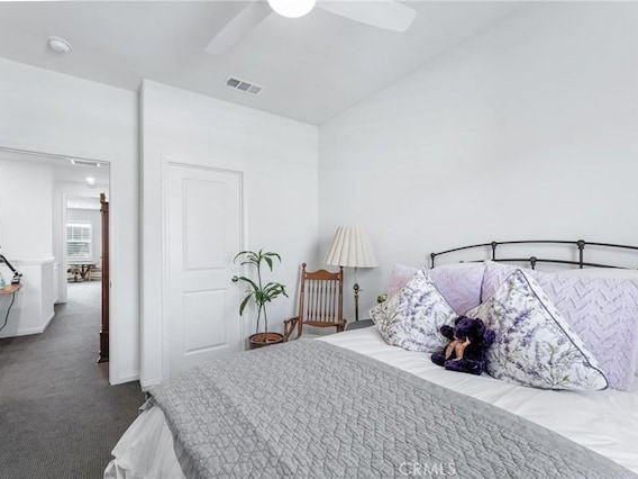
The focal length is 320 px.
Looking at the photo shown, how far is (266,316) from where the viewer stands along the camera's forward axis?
3465 millimetres

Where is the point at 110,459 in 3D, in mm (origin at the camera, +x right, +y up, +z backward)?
(-1213, -1278, -1840)

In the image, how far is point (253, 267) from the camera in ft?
11.0

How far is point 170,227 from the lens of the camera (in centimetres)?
286

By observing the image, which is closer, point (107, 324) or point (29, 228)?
point (107, 324)

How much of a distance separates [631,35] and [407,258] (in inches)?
68.7

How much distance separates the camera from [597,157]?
1693mm

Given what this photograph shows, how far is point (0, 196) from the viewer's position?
4.46 meters

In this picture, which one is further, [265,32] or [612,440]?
[265,32]

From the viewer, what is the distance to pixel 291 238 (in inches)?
142

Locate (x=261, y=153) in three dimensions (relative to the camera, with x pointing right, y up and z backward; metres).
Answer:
(-0.61, 0.90, -3.39)

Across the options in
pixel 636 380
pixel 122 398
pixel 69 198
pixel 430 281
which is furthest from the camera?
pixel 69 198

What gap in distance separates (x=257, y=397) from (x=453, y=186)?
6.41ft

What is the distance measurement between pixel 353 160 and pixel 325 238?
0.93m

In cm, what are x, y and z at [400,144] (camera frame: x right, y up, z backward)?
(68, 80, -276)

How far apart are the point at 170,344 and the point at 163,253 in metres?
0.81

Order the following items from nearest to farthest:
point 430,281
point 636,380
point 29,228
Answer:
point 636,380 < point 430,281 < point 29,228

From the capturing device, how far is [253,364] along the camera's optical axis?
4.56 feet

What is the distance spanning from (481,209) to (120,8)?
2.55 metres

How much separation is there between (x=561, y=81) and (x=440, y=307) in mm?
1415

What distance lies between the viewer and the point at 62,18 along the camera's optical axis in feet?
6.39

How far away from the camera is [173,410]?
3.57 feet

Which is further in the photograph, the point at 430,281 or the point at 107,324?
the point at 107,324
